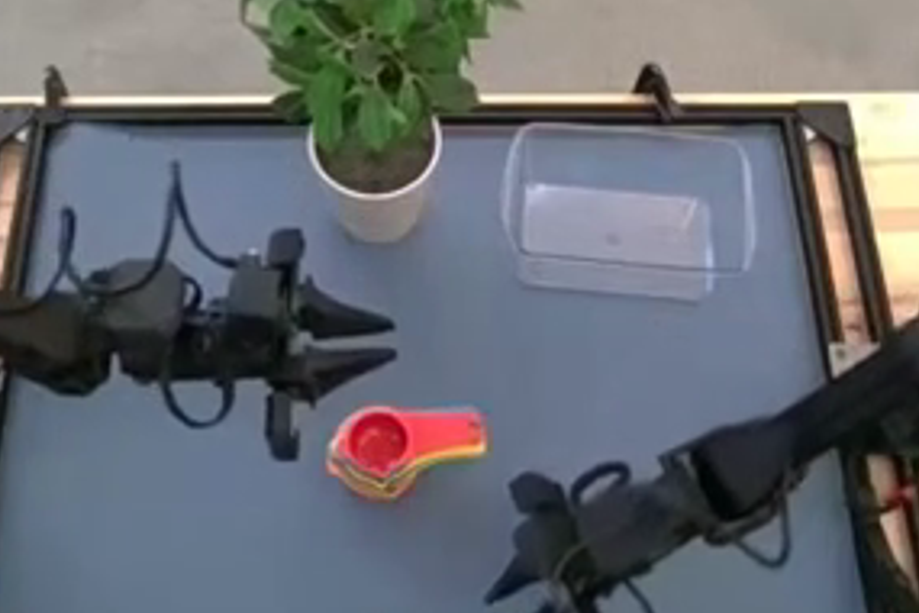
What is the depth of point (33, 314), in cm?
78.1
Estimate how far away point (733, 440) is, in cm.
78.6
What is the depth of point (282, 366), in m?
0.782
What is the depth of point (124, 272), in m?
0.739
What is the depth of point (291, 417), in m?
0.751
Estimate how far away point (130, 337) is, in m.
0.728
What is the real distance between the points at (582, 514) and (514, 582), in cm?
10.0
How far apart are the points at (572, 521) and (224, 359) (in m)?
0.303
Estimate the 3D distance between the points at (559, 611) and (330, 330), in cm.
29.2
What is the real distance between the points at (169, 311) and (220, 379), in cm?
10.4
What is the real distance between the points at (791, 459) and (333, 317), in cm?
36.1
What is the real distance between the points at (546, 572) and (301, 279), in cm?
31.2
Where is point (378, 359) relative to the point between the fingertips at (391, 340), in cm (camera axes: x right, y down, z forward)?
-1.0, 1.4, -1.0
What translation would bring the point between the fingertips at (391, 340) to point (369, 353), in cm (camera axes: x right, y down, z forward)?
-1.8, 0.9, -1.6
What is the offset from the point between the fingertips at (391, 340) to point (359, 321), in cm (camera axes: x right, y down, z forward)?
-2.6, -1.5, -0.1
